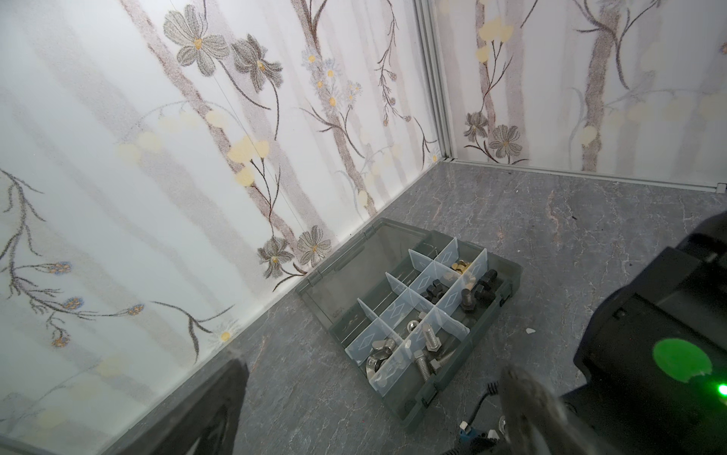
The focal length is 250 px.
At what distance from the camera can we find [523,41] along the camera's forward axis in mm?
627

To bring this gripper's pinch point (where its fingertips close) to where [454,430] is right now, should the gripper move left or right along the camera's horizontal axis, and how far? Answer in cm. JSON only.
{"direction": "right", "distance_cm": 10.8}

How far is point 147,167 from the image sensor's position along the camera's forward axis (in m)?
0.465

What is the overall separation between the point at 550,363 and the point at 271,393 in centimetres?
45.2

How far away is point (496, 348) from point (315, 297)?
0.379 meters

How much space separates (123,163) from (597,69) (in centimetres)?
97.0

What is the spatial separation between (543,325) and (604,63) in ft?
1.814

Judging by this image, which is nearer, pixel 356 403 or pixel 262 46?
pixel 356 403

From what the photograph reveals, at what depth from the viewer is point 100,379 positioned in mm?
482

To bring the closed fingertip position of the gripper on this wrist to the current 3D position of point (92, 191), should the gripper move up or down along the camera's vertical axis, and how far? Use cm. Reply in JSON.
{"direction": "up", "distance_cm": 10.2}

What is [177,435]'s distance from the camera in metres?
0.061

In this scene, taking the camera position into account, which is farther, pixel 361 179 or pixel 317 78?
pixel 361 179

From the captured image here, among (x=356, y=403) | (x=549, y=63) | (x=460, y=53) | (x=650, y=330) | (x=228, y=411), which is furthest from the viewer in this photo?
(x=460, y=53)

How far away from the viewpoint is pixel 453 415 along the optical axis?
34.4 centimetres

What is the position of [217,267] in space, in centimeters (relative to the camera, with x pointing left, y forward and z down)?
(35.2, 57.4, 9.2)

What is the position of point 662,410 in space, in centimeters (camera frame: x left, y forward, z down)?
(-12.7, 11.0, 7.6)

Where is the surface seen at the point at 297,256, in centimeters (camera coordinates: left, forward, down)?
(20.4, 69.4, 8.2)

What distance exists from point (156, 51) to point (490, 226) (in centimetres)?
72.3

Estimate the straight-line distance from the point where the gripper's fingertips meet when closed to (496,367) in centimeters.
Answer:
36.0

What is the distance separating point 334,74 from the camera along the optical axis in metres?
0.656

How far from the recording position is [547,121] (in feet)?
2.255

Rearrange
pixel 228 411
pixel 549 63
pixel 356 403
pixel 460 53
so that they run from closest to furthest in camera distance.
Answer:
pixel 228 411, pixel 356 403, pixel 549 63, pixel 460 53

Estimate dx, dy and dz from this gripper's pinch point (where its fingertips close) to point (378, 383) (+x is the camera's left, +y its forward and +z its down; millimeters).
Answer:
(-10, 275, 166)

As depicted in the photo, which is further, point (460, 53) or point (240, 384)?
point (460, 53)

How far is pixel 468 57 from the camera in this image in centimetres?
74.1

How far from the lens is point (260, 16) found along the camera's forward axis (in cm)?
52.3

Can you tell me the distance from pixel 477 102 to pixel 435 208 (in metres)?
0.361
